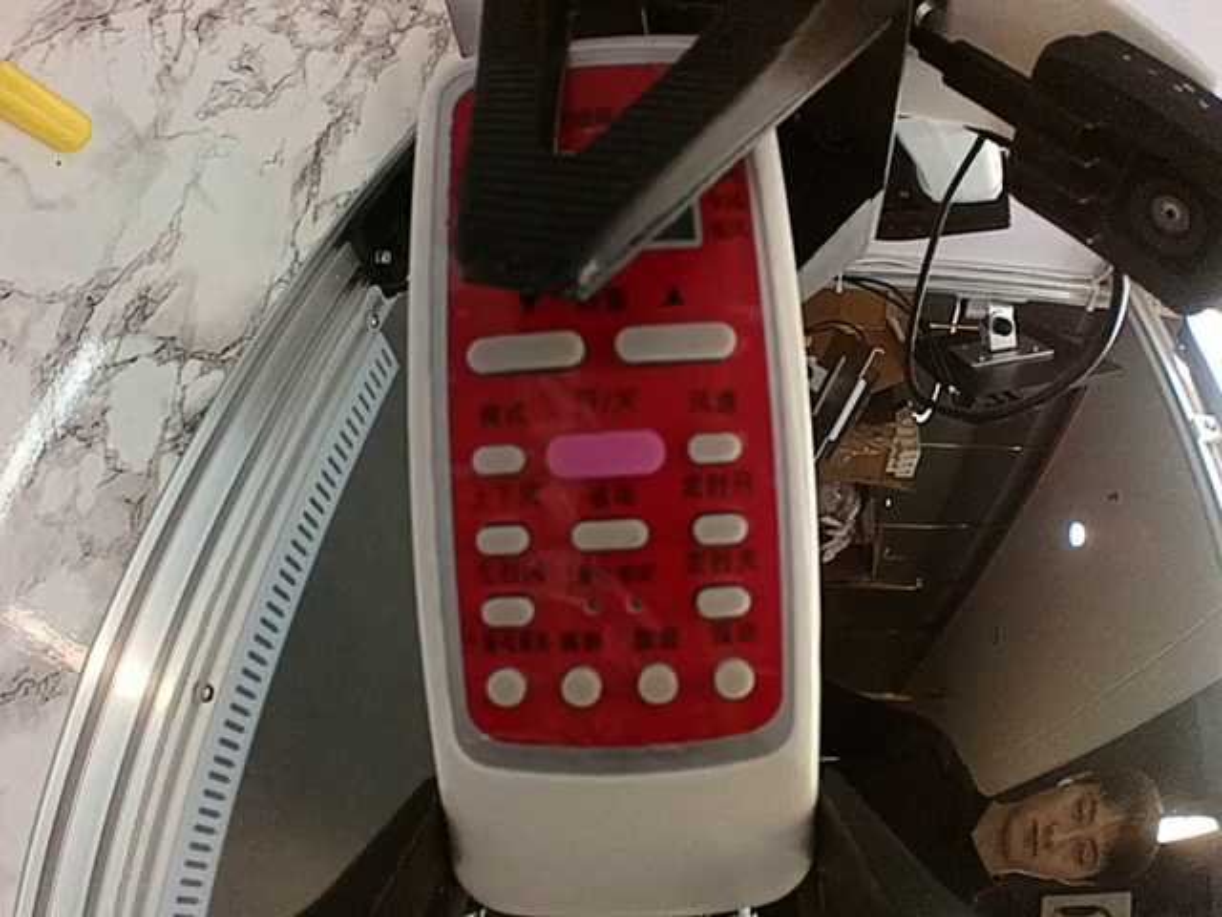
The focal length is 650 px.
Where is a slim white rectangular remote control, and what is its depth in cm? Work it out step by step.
Position in the image: (613, 453)
Edges: (413, 492), (812, 481)
Apparent size = sqrt((812 - 413)^2 + (492 - 481)^2) = 399 px
True size ≈ 5.1 cm
Depth = focal length * true size / apparent size = 650 * 5.1 / 399 = 8.3 cm
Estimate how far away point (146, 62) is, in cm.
21.1
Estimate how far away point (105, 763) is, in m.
0.213
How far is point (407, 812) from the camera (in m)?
0.078
